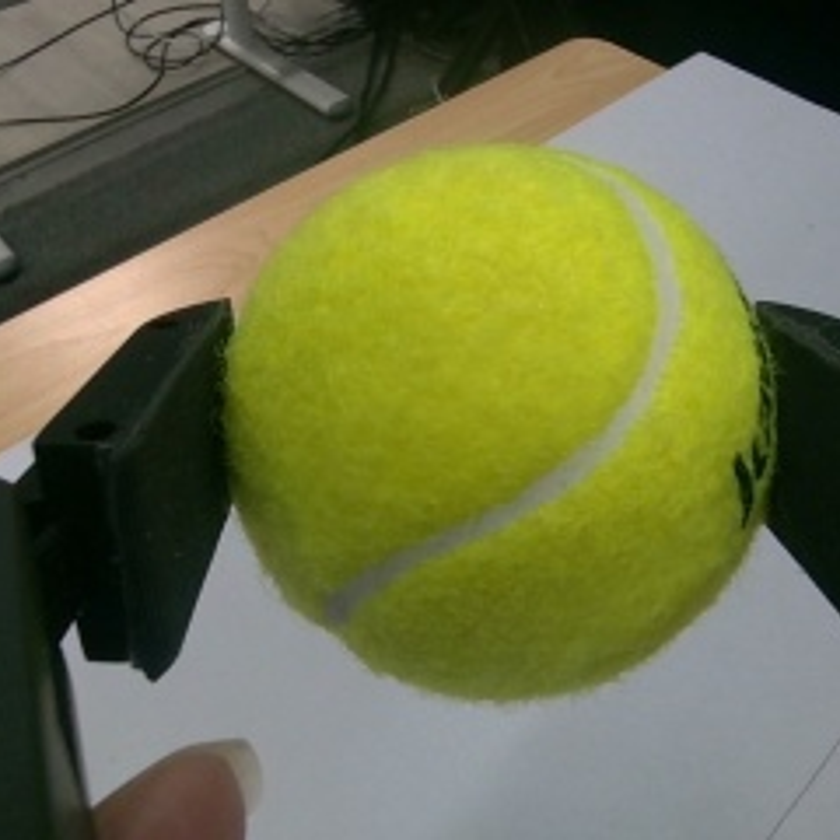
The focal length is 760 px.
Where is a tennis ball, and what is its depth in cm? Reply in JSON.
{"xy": [498, 425], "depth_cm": 7.9}
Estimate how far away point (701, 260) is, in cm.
9.1
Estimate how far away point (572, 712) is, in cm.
25.4
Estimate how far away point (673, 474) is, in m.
0.080
